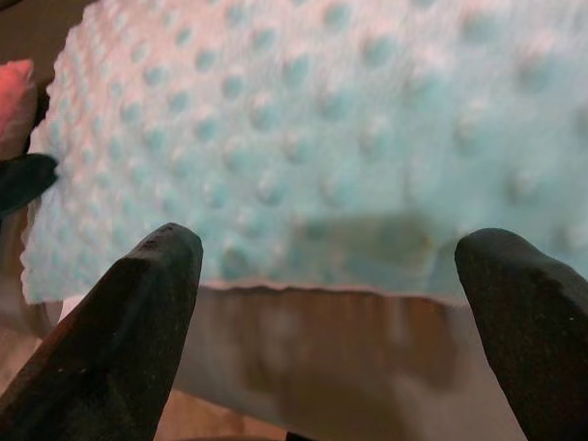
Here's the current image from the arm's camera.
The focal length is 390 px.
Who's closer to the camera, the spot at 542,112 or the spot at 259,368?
spot at 542,112
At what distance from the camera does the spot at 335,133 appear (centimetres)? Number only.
12.2
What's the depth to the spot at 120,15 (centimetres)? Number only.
19.1
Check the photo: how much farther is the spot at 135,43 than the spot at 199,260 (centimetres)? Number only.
7.0
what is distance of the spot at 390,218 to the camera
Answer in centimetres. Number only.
12.2
